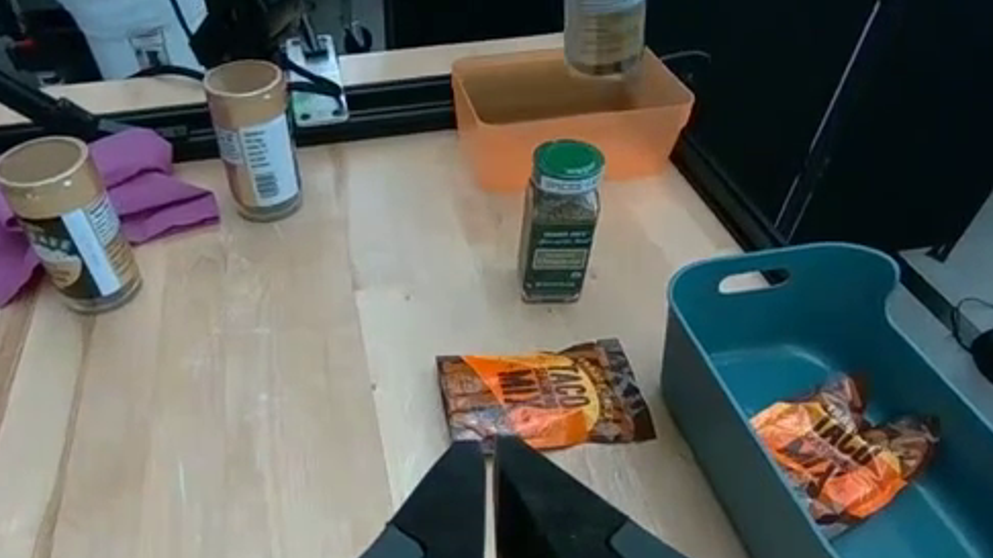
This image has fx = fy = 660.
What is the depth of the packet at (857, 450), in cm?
34.7
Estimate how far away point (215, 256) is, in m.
0.52
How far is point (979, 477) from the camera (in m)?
0.34
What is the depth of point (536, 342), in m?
0.45
